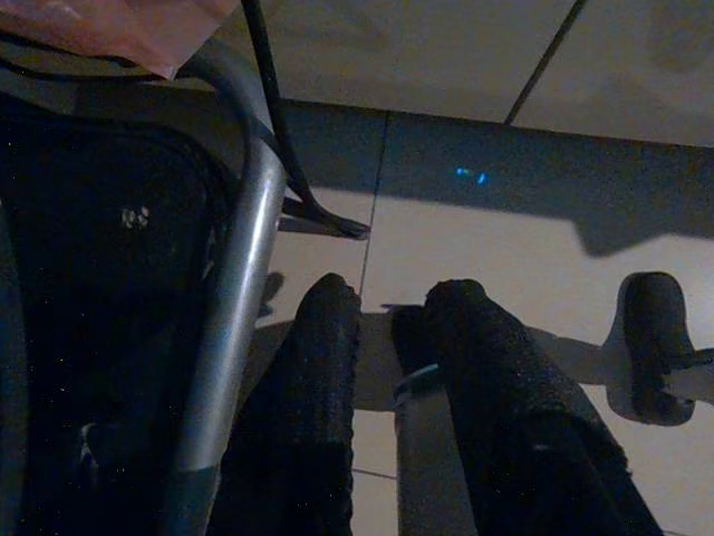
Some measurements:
Query: Taking depth into account, what's the distance between pixel (x=596, y=230) and pixel (x=134, y=178) in cm?
Result: 57.3 centimeters
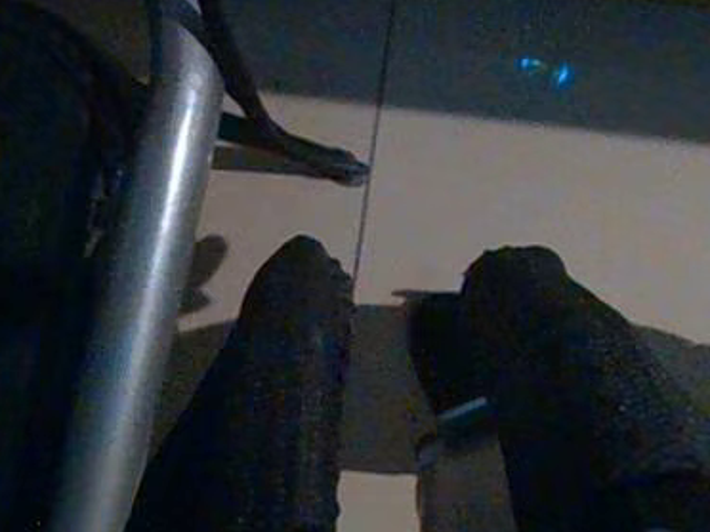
Query: Taking depth into account, what's the distance between pixel (x=491, y=130) and pixel (x=653, y=250) in cm?
Result: 16.2 centimeters
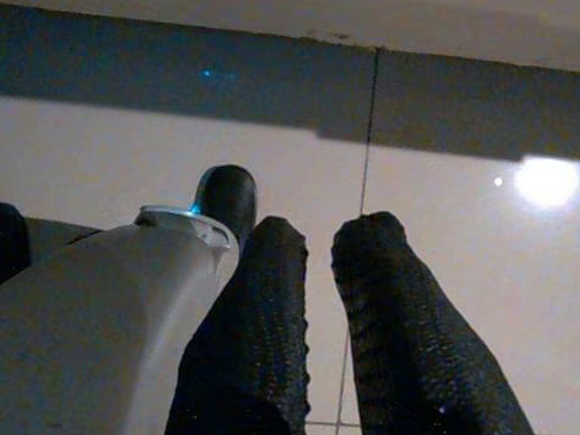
Query: Taking depth into account, what's the distance between pixel (x=65, y=418) and pixel (x=19, y=201) in cm?
Result: 56.2 centimeters
